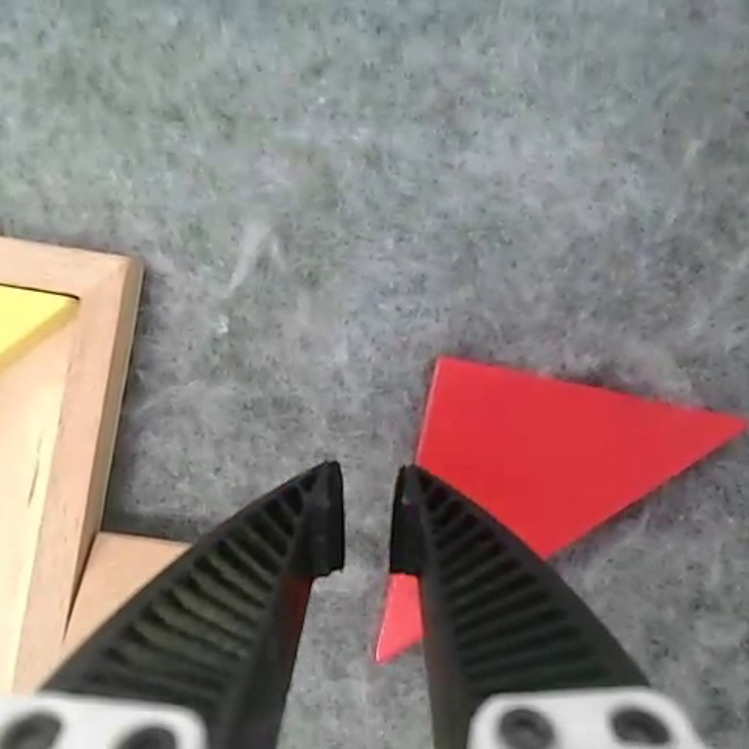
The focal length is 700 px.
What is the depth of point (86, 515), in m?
0.155
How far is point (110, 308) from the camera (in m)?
0.157
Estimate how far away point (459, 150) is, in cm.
16.4
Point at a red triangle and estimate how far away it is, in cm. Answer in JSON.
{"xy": [553, 443], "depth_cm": 15.2}
